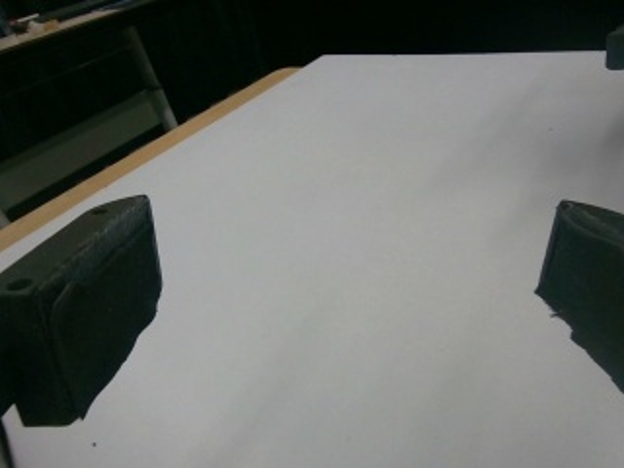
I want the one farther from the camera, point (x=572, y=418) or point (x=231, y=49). point (x=231, y=49)
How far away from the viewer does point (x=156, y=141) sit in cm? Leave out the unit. 58.8
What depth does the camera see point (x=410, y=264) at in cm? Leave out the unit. 26.9
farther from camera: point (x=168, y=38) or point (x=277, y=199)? point (x=168, y=38)
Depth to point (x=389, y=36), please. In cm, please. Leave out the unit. 136.9
